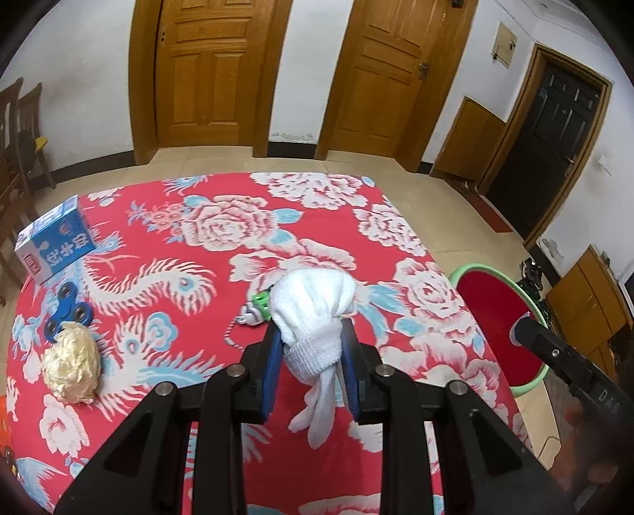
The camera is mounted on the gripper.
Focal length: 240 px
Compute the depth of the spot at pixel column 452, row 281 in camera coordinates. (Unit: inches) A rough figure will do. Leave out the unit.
13

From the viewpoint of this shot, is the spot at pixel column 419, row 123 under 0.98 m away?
No

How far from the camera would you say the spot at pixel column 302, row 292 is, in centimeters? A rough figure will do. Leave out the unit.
11

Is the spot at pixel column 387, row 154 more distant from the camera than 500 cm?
No

